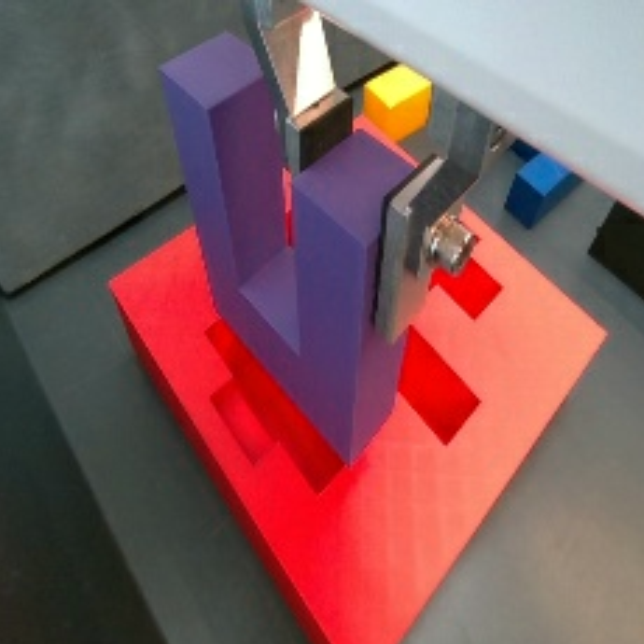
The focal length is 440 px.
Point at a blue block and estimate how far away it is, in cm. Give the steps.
Position in the image: (541, 186)
Edge pixels: (520, 170), (556, 206)
Size in the image = √((556 - 520)² + (206 - 170)²) = 51 px
True size ≈ 4.7 cm
Depth = focal length · true size / size in the image = 440 · 4.7 / 51 = 40.5 cm
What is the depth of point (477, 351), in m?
0.27
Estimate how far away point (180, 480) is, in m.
0.28
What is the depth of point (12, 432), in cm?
23.2
